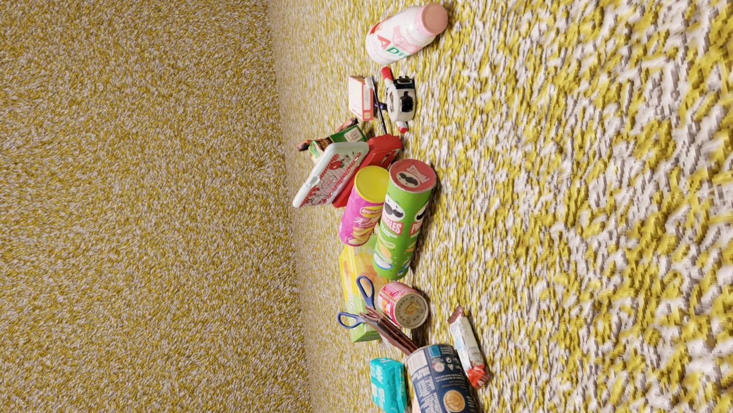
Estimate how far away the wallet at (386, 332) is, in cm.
92.2
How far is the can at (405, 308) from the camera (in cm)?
90.3
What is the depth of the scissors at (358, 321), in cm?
104.6
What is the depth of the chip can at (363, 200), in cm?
99.0
